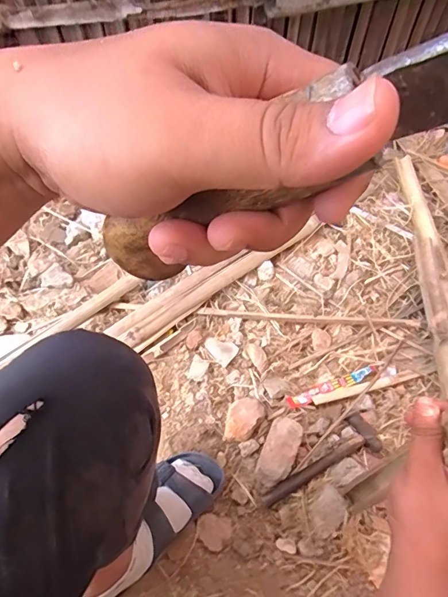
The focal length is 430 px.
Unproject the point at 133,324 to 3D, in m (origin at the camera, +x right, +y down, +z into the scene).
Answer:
(-0.176, 0.051, 0.838)

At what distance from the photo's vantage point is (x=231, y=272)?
90.0 cm

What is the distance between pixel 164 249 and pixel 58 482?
279mm

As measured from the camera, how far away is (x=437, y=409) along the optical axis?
1.175 ft

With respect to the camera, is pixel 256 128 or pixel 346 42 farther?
pixel 346 42

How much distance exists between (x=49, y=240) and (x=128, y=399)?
68.2cm

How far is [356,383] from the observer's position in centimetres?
80.7

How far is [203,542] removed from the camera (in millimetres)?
684

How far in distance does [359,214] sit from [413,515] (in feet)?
2.582

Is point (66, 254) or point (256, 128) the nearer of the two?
point (256, 128)

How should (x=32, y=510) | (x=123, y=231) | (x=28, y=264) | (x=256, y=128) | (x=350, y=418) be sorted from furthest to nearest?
1. (x=28, y=264)
2. (x=350, y=418)
3. (x=32, y=510)
4. (x=123, y=231)
5. (x=256, y=128)

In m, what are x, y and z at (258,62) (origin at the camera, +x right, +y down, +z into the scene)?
(0.011, -0.072, 0.132)

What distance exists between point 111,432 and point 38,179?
0.265 meters

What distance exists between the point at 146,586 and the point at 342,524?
0.321 m

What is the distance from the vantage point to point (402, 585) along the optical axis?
0.306 m

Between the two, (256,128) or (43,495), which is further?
(43,495)

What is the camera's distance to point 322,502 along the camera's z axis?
69.6cm

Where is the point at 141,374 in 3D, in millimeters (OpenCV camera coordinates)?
(-79, 72, 408)

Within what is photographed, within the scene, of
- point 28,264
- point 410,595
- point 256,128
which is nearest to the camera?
point 256,128

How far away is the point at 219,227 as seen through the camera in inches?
5.87

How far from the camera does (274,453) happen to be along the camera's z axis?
0.711 meters

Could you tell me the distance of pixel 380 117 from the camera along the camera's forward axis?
9.9 centimetres

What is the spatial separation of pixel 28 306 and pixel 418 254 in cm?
80.1
